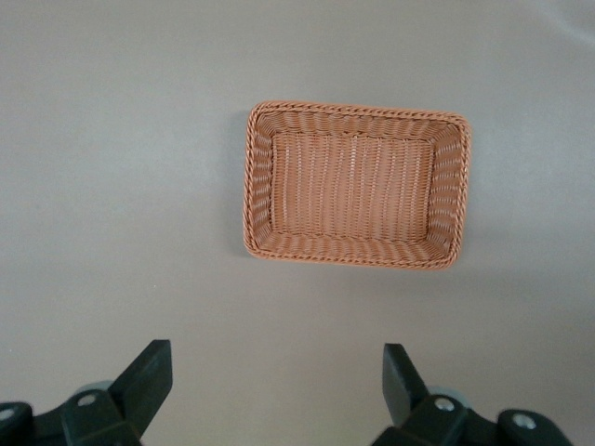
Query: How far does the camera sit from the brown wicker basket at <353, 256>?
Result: The camera is 23.0 in from the brown wicker basket at <353, 256>.
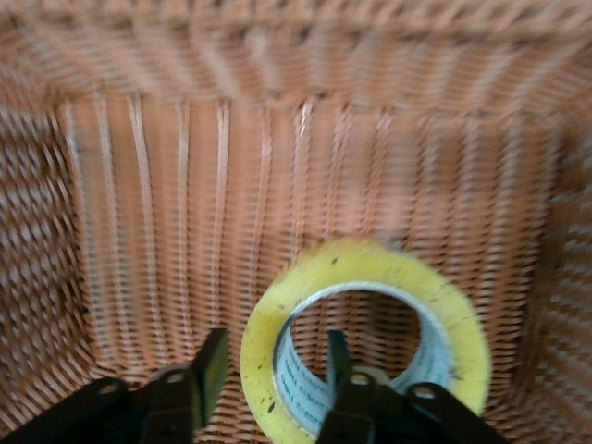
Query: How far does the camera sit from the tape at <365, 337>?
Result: The camera is 8.7 in from the tape at <365, 337>.
